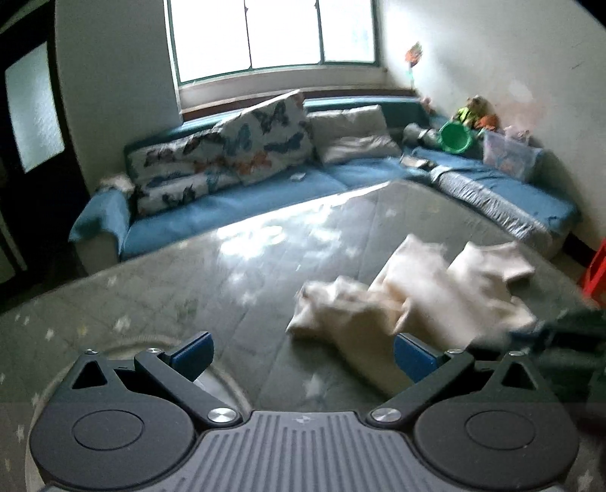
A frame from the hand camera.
The vector from the blue sofa at x=235, y=189 to the point at x=403, y=85 has a length of 6.8 ft.
Measured from the camera, the blue sofa at x=235, y=189 is 4.7 ft away.
The camera sees the point at x=403, y=85 at a depth of 7.3 ft.
The estimated distance from the point at x=444, y=313 to the point at x=249, y=181 is 4.8 ft.
